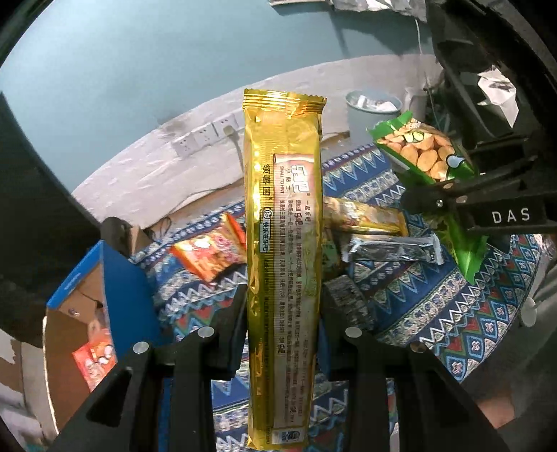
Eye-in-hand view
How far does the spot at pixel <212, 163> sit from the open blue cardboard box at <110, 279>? The distance is about 716 mm.
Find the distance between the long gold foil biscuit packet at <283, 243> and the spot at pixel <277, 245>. Straight line: 2 mm.
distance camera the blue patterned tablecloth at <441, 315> That's 204 mm.
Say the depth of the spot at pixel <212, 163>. Close to 857 mm.
